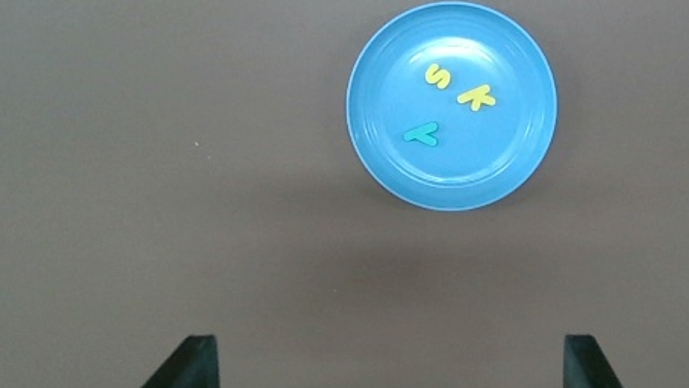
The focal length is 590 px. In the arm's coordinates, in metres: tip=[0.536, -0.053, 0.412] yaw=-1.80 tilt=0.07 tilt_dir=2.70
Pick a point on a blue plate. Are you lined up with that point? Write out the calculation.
Blue plate: at (450, 105)
Going straight down, the gripper lands at: (426, 124)
Gap right in the image ~ 0.025 m
Gap up in the image ~ 0.018 m
Image right, in the arm's axes = (cos(yaw), sin(yaw)) = (cos(-1.80), sin(-1.80)) = (-0.227, -0.974)
Image up, in the arm's axes = (-sin(yaw), cos(yaw)) = (0.974, -0.227)
Move = gap right * image right + gap up * image up = 0.025 * (-0.227, -0.974) + 0.018 * (0.974, -0.227) = (0.012, -0.028) m
New position = tip + move = (0.536, -0.053) + (0.012, -0.028) = (0.548, -0.081) m
Length of the move = sqrt(0.012**2 + (-0.028)**2) = 0.030 m
Lined up (within 0.02 m)? 0.030 >= 0.02, so no
